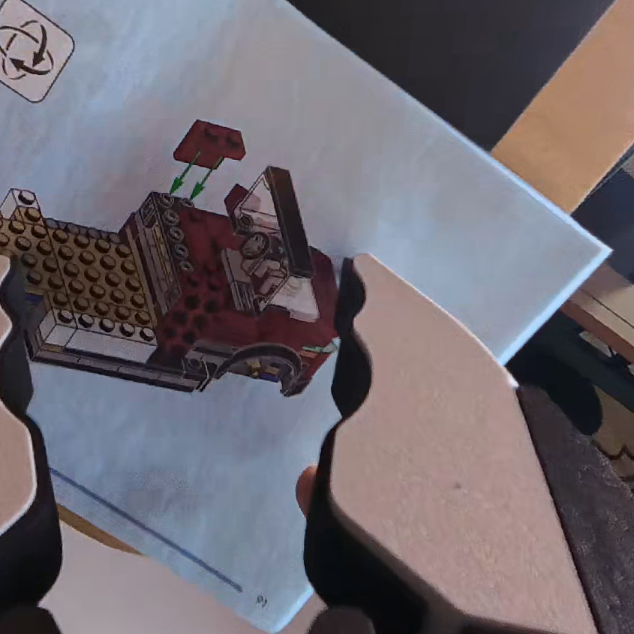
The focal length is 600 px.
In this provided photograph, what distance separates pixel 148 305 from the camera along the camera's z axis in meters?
0.13

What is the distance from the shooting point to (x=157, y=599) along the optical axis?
0.33 metres

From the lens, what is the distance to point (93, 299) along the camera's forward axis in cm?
13.0

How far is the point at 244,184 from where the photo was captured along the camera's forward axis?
0.13m

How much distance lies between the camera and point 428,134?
0.460 ft

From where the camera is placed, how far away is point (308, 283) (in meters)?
0.14

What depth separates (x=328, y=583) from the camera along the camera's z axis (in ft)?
0.26

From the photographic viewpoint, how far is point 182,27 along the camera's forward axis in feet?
0.40
